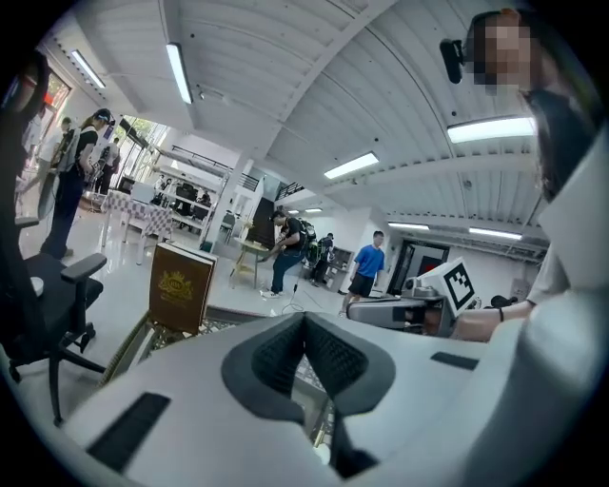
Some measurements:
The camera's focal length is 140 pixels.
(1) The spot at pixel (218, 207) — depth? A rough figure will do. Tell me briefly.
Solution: 3.0m, roughly.
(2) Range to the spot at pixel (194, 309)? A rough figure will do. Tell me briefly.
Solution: The camera is 0.3m from the spot at pixel (194, 309).
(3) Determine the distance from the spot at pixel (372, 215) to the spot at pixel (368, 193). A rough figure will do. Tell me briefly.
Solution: About 0.8m, straight-line.
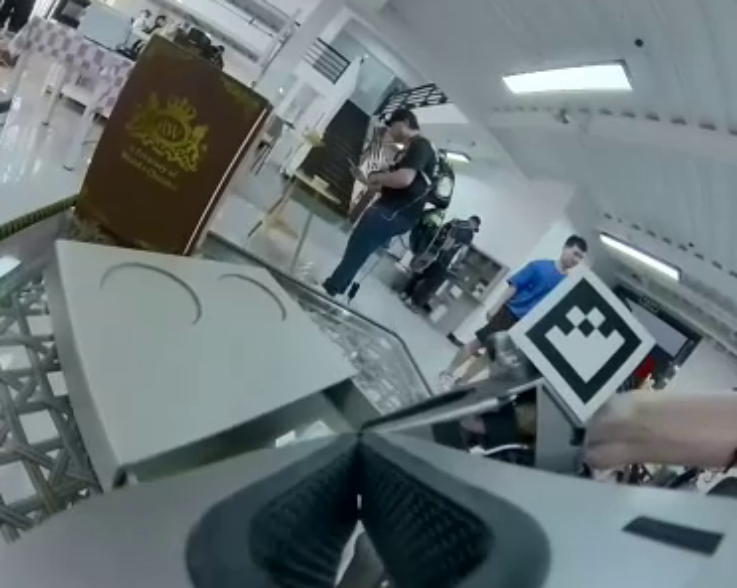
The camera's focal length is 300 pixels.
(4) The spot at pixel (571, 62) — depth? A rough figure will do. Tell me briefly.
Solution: 1.9m, roughly.
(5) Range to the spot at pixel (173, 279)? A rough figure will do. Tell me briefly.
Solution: The camera is 0.2m from the spot at pixel (173, 279).
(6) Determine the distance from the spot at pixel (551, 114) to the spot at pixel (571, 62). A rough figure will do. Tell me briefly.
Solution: About 0.8m, straight-line.
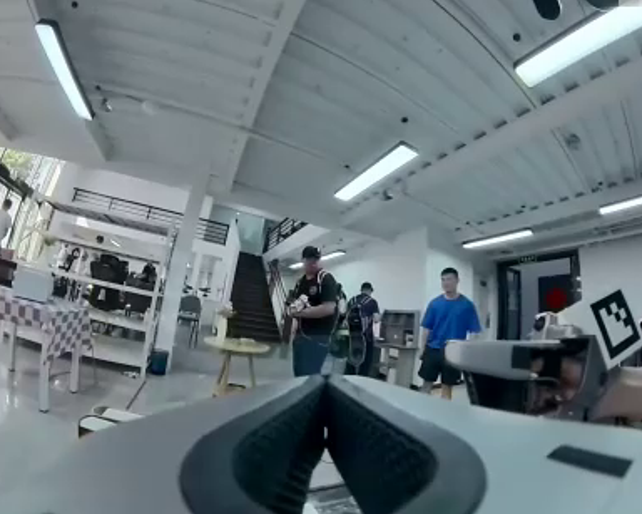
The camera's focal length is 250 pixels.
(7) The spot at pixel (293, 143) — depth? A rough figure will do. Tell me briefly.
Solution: 2.7m, roughly.
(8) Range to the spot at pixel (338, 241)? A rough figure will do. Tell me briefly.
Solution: The camera is 5.2m from the spot at pixel (338, 241).
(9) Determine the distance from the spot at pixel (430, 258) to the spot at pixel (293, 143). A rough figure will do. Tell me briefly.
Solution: About 3.0m, straight-line.
